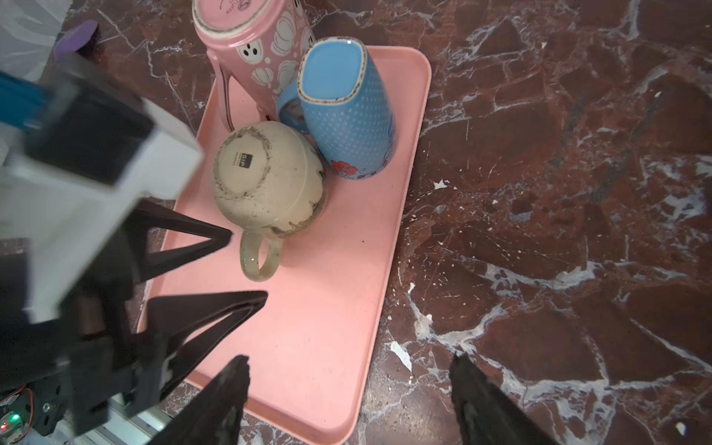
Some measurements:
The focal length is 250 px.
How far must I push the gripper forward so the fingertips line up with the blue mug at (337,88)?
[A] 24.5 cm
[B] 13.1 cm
B
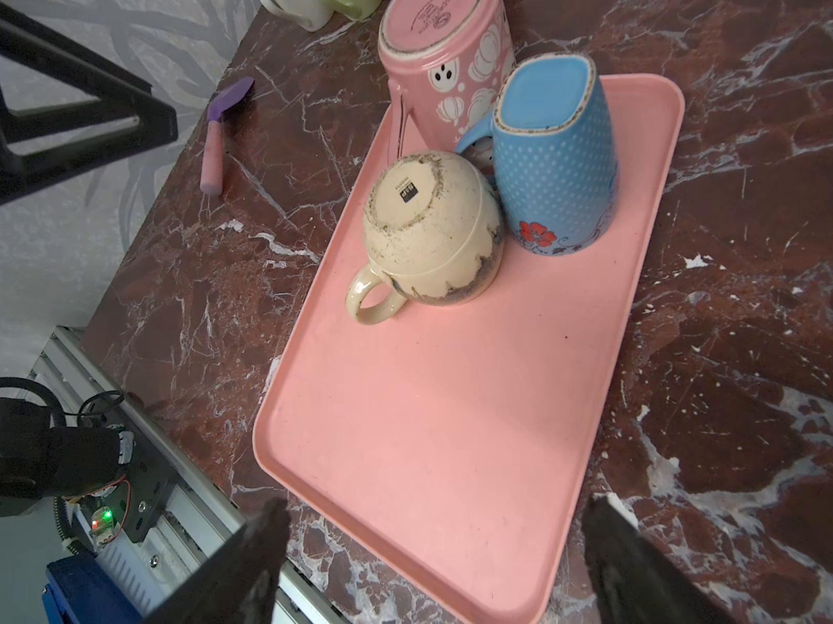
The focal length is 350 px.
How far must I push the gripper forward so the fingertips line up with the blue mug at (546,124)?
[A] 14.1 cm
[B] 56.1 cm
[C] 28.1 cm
A
